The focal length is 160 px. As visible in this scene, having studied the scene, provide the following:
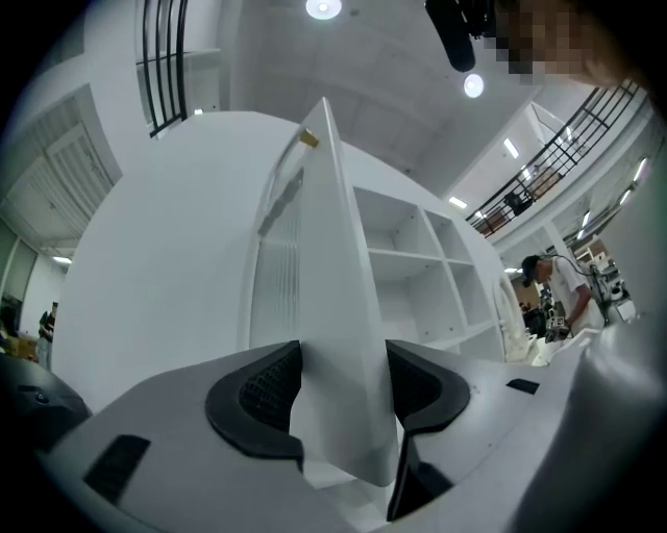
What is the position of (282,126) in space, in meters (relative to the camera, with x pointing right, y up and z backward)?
(-0.532, 1.388, -1.216)

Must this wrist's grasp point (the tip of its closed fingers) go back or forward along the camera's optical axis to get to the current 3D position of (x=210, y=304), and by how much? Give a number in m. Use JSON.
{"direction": "forward", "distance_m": 0.331}

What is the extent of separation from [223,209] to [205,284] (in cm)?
35.6

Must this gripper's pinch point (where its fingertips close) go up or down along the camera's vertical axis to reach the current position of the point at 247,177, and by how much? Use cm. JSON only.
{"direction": "up", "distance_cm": 54.0}

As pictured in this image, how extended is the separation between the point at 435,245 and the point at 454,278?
12.08 inches

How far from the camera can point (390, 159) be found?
3699 mm

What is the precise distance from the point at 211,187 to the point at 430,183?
4699 mm

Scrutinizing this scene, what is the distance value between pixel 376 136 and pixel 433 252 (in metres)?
4.09

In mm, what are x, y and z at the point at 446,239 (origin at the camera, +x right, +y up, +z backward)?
(643, 151, -806)

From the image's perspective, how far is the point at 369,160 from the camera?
1.36 meters

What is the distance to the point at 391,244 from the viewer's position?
0.84 m

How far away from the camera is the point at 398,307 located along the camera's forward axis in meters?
0.67

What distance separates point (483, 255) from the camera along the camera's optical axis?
1309mm

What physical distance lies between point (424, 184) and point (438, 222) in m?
4.04

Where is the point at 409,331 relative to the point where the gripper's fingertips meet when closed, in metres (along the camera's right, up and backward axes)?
(0.312, -0.239, -0.520)

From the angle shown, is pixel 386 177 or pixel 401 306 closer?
pixel 401 306

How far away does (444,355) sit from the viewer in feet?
0.23

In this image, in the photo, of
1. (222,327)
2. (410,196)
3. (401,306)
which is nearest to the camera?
(222,327)

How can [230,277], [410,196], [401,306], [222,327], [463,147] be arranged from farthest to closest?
[463,147]
[410,196]
[401,306]
[230,277]
[222,327]

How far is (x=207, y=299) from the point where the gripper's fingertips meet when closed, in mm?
563

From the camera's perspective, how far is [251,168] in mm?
776

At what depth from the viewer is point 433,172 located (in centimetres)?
346.8

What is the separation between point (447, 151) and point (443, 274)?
14.745 ft

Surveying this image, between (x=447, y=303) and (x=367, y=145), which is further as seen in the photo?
(x=367, y=145)

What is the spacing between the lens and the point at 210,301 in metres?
0.45

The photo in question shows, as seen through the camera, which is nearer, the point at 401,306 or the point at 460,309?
the point at 460,309

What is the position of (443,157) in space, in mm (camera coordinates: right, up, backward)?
(2749, 2787, -3115)
